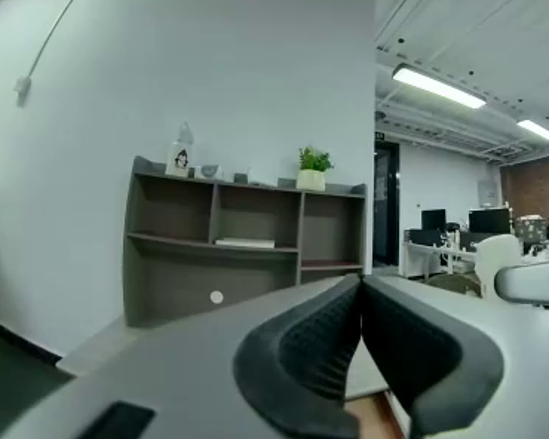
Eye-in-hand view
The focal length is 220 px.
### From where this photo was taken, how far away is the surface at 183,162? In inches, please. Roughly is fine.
33 inches.

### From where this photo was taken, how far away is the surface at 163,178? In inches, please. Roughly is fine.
33 inches.

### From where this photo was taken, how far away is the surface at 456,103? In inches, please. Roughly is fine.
83 inches.

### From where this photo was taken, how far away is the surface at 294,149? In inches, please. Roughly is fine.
36 inches.

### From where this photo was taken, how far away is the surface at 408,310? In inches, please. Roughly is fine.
3 inches.

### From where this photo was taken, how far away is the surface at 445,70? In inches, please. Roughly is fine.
63 inches.

